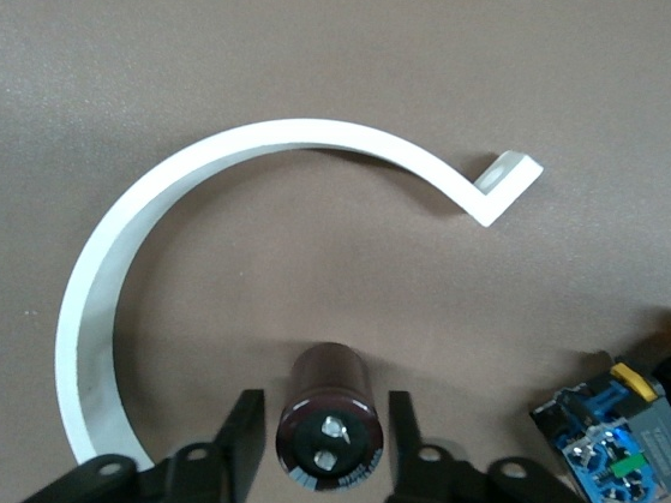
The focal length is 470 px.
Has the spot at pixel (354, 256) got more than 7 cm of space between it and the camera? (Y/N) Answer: Y
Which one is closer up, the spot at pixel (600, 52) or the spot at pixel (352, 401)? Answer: The spot at pixel (352, 401), I think.
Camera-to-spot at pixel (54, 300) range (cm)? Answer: Looks like 16.5 cm.
